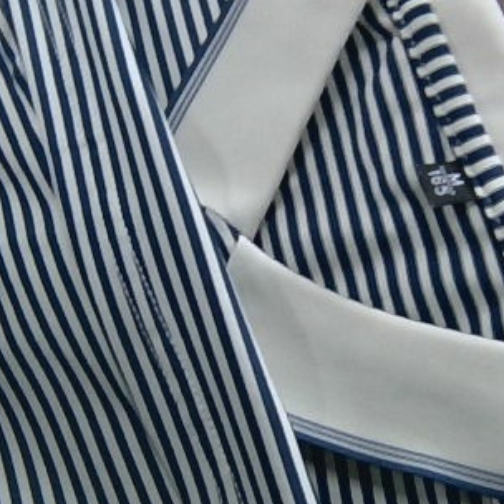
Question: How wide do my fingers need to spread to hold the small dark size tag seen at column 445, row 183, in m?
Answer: Roughly 0.013m.

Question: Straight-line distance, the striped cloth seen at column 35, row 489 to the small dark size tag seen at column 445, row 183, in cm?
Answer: Close to 15.4cm.

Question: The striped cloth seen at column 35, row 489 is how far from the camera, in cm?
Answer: Estimated at 23.6cm.

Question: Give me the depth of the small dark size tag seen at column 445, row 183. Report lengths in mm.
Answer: About 219mm.

